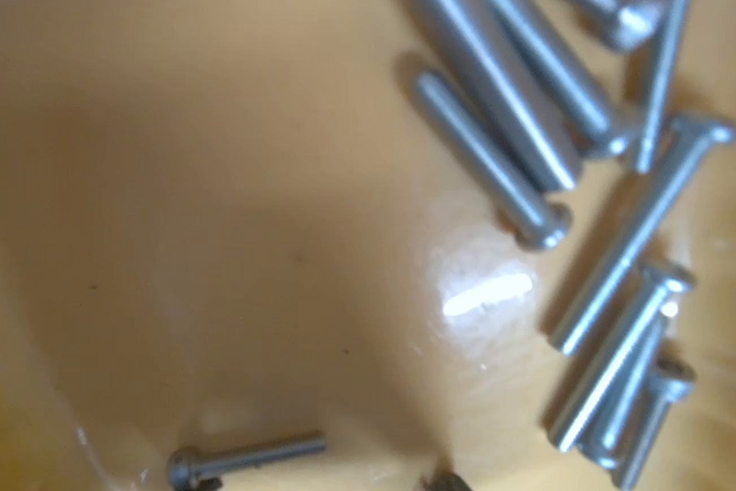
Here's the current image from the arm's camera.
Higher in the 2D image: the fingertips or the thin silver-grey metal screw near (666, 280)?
The thin silver-grey metal screw near (666, 280) is higher in the 2D image.
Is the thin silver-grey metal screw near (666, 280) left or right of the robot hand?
Pretty sure it's right.
